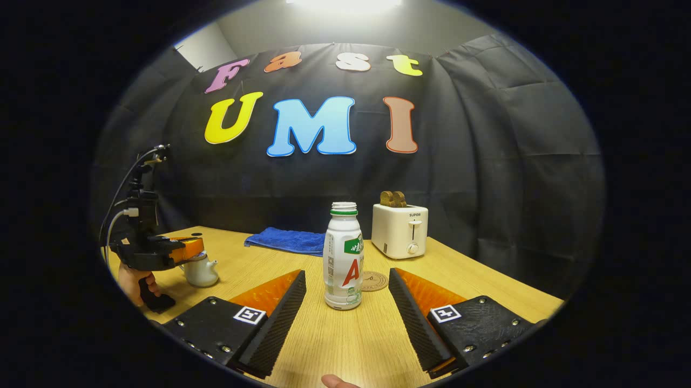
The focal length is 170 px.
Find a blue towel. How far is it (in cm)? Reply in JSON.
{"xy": [303, 243], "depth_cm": 50.4}
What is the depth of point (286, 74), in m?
0.613
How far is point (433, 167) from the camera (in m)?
0.685
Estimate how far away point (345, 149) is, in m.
0.635
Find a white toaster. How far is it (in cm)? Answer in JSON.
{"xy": [399, 222], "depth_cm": 43.6}
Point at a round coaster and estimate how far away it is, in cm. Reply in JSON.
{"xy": [375, 281], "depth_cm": 33.5}
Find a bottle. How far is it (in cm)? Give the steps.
Position in the image: (344, 246)
Edge pixels: (323, 255), (363, 256)
Size in pixels = √((363 − 323)² + (256 − 255)²) = 40 px
Physical size ≈ 5.8 cm
Depth = focal length × physical size / size in pixels = 170 × 5.8 / 40 = 24.6 cm
